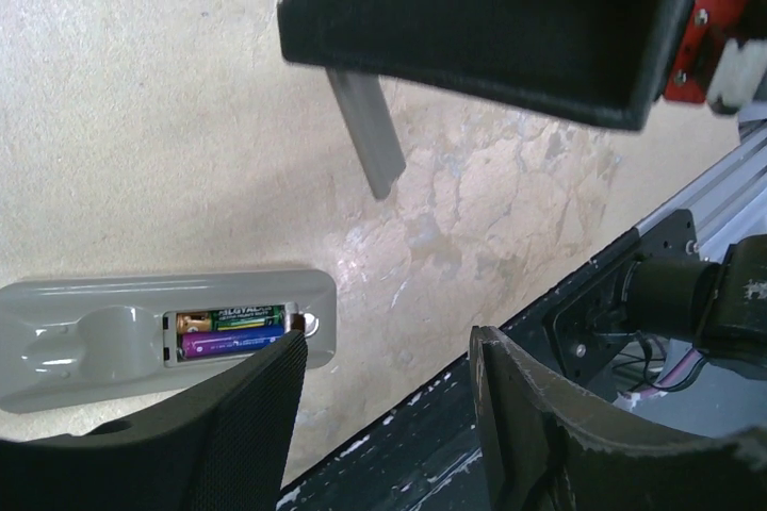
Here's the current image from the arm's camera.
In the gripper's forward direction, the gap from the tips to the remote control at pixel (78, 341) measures 1.0 cm.
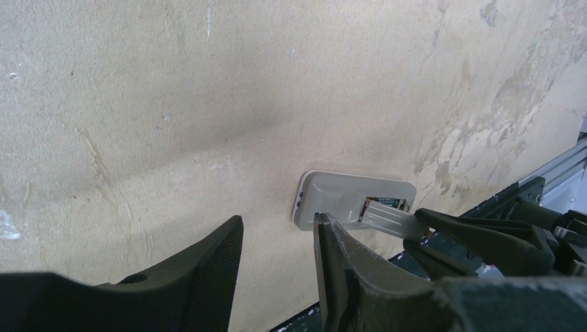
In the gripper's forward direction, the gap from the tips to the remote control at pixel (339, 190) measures 6.4 cm.
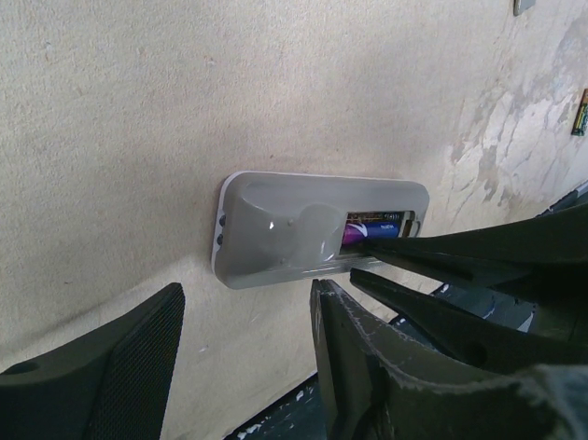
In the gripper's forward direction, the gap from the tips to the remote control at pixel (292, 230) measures 2.6 cm.
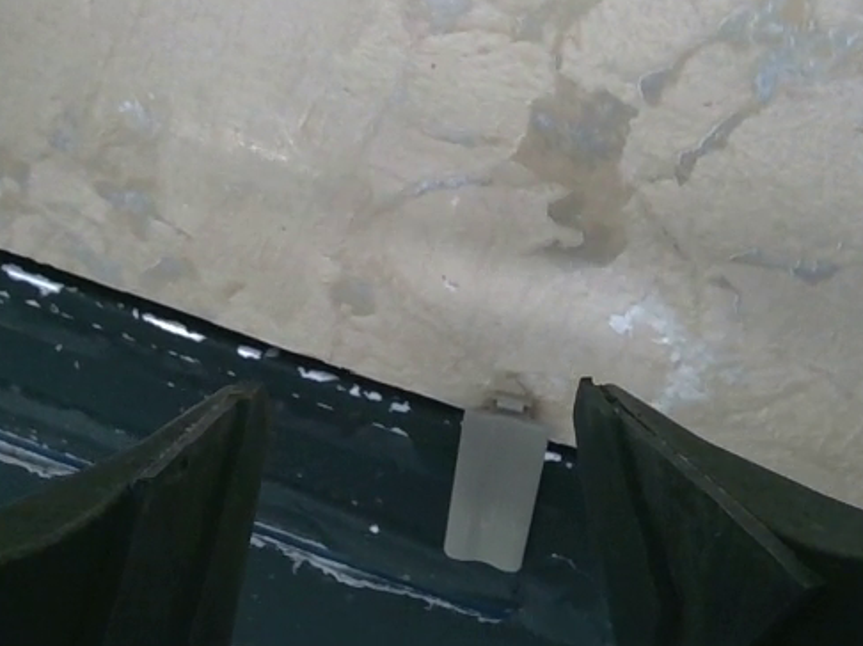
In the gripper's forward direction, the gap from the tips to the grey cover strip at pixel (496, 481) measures 2.2 cm.
